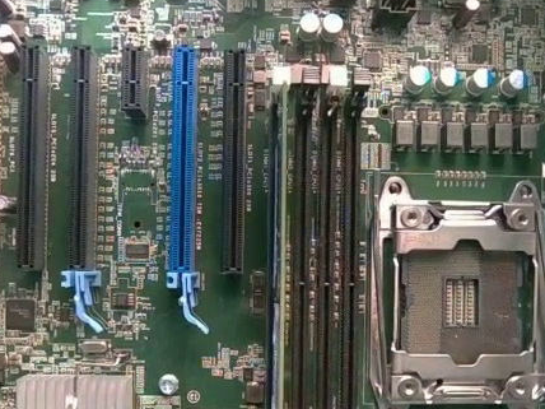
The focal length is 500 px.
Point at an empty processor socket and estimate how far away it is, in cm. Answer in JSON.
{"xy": [464, 300], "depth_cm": 21.1}
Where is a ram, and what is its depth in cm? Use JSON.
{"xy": [279, 268], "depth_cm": 19.2}
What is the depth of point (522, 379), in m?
0.207
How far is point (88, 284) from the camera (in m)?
0.197
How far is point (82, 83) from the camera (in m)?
0.197
